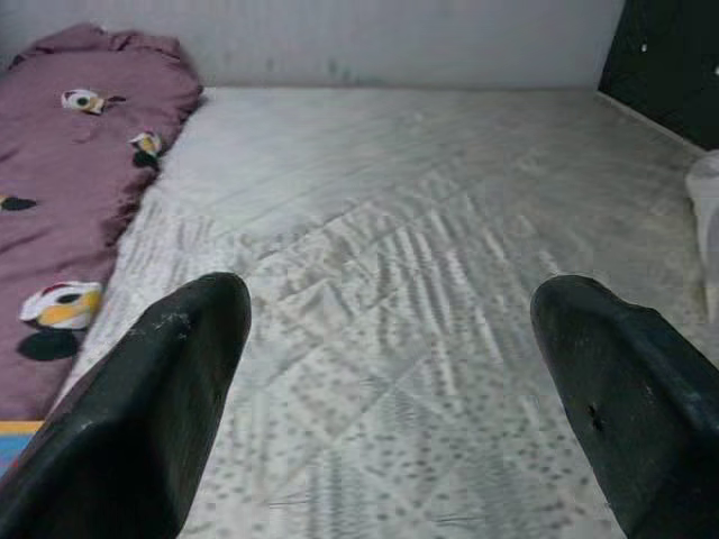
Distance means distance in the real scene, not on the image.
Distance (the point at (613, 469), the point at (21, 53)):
153.0 cm
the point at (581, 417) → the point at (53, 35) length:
151.1 cm
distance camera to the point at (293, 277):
63.3 cm
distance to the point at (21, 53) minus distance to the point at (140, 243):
47.4 cm
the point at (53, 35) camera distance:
117.6 cm
